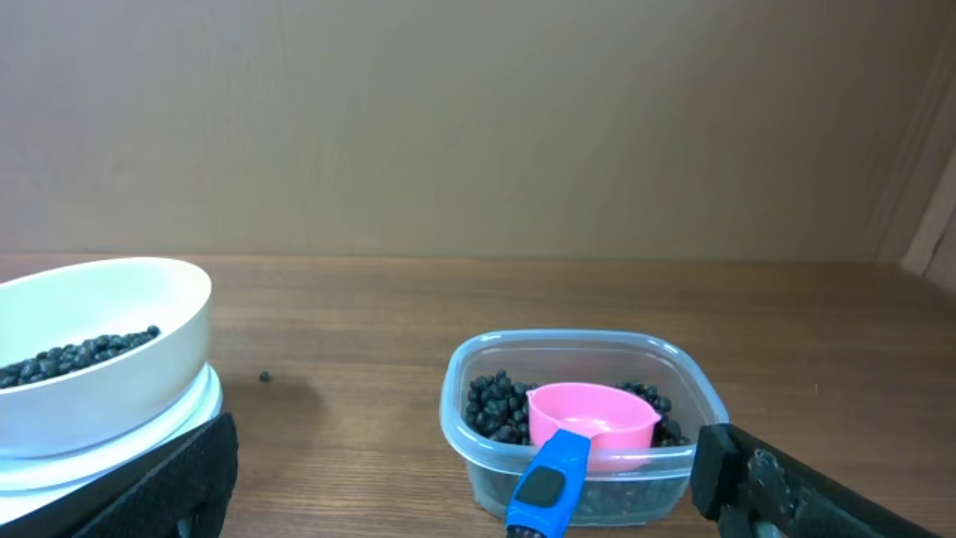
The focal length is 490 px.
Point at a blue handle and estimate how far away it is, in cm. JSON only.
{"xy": [542, 505], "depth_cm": 18.6}
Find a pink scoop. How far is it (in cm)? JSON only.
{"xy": [599, 411], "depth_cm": 31.0}
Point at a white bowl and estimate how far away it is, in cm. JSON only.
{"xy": [75, 304], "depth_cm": 37.1}
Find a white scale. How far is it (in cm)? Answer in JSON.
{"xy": [38, 478], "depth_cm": 27.3}
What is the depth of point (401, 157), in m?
0.591
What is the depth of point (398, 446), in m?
0.343
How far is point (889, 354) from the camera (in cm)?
44.4
